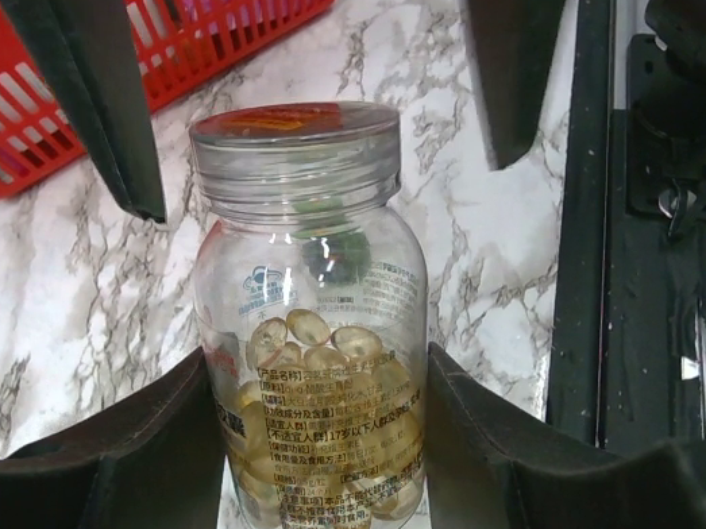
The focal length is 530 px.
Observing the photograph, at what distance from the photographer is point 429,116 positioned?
0.48 metres

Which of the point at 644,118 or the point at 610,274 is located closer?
the point at 610,274

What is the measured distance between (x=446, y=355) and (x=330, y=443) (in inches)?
1.59

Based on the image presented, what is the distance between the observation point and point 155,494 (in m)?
0.09

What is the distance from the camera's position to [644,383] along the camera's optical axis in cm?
34.9

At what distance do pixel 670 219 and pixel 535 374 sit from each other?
16.6 cm

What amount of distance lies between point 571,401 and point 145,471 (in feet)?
1.08

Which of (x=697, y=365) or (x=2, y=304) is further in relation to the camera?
(x=2, y=304)

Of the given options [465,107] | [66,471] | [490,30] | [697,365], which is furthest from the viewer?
[465,107]

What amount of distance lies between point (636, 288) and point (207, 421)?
14.16 inches

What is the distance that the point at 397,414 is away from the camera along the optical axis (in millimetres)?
109

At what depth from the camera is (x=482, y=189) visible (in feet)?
1.42

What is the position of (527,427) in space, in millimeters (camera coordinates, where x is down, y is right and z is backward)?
(27, 29, -86)

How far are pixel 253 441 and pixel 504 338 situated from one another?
0.29 meters

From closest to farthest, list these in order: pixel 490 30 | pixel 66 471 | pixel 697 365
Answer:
pixel 66 471 → pixel 490 30 → pixel 697 365

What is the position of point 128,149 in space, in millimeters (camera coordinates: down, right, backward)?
(-19, -37, -88)

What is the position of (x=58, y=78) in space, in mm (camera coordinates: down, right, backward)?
(-26, -42, -76)

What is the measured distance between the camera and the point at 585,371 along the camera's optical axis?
0.36 metres

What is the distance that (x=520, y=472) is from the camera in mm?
61

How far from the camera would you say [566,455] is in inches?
2.79

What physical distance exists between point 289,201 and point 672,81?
1.389 feet

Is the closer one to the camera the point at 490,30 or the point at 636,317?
the point at 490,30

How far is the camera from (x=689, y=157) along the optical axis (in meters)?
0.42
